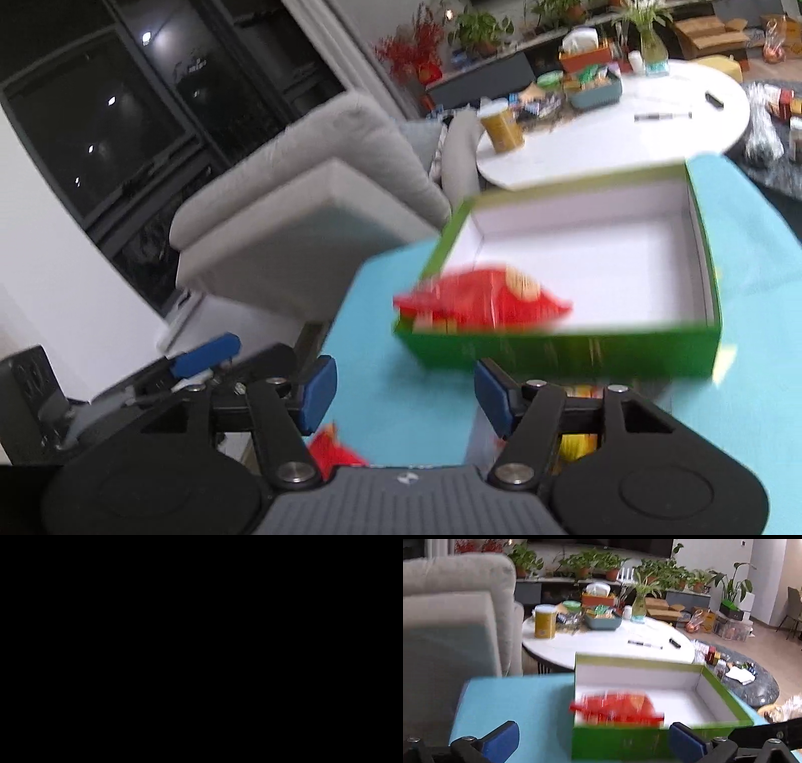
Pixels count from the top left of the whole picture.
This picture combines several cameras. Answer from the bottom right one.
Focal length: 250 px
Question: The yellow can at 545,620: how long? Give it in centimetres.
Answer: Approximately 13.4 cm.

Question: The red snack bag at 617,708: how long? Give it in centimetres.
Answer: Approximately 11.1 cm.

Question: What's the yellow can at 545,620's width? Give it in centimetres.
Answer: Approximately 8.1 cm.

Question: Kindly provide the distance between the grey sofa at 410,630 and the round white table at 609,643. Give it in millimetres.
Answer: Approximately 727 mm.

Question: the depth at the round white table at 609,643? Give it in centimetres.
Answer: Approximately 96.6 cm.

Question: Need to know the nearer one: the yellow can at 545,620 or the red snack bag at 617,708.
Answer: The red snack bag.

